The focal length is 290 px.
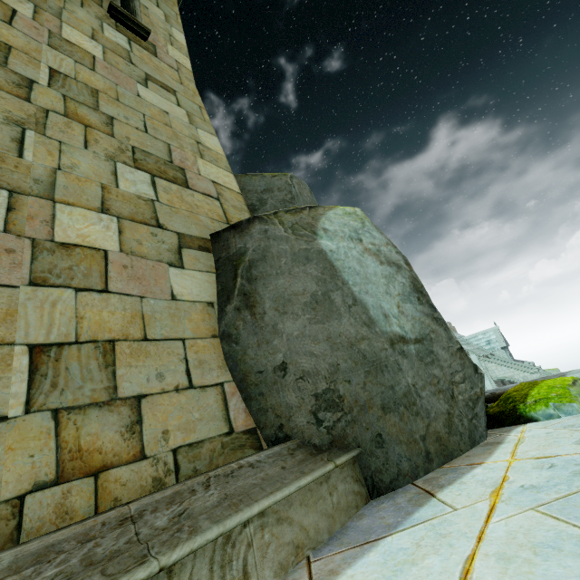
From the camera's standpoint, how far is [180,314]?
2.05 metres

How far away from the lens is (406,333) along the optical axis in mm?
2527

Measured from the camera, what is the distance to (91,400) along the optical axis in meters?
1.43

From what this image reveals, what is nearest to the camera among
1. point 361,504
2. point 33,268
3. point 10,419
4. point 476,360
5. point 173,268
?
point 10,419

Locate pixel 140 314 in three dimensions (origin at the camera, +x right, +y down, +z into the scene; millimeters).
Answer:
(-951, 153, 1850)

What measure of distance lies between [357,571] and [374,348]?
1.41 m

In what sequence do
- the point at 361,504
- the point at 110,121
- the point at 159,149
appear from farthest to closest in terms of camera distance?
the point at 159,149 → the point at 110,121 → the point at 361,504

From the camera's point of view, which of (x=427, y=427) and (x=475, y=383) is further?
(x=475, y=383)

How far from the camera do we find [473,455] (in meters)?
2.28

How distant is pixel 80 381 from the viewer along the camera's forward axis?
4.73 feet

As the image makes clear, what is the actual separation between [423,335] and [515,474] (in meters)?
1.13

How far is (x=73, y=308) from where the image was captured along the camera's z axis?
1.60m

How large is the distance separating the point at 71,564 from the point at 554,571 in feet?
5.23

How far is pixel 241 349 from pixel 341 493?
3.69ft

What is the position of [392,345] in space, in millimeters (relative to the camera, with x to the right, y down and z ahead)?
(863, 468, 2434)

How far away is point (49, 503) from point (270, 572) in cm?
98

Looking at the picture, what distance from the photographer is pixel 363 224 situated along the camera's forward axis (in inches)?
119

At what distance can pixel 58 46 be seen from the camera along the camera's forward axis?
8.87ft

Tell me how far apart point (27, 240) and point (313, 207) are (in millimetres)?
2327

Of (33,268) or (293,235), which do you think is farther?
(293,235)

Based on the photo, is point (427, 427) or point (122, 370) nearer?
point (122, 370)

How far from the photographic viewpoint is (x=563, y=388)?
2840 mm

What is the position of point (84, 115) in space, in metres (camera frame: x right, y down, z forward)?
(-1.74, -1.48, 2.46)
